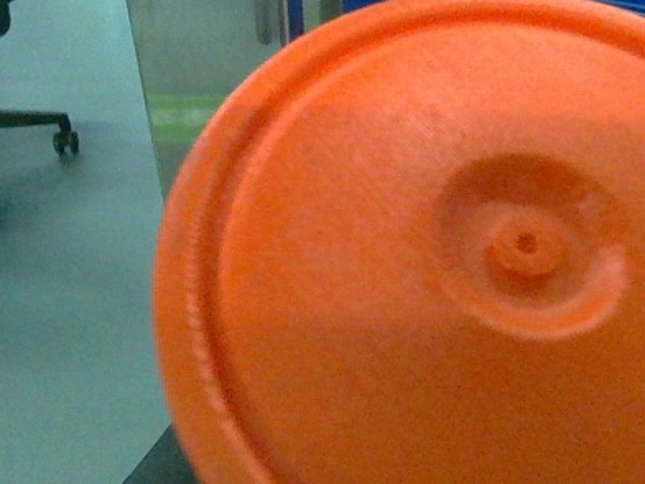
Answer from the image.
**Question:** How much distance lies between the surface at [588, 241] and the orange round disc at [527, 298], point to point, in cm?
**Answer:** Roughly 0.9 centimetres.

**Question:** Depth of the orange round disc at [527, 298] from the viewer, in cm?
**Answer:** The camera is 6.6 centimetres from the orange round disc at [527, 298].

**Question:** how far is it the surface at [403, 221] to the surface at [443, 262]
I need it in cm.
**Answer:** They're about 0.6 centimetres apart.

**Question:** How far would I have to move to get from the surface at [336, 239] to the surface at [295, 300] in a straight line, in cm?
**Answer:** It comes to 0.8 centimetres.

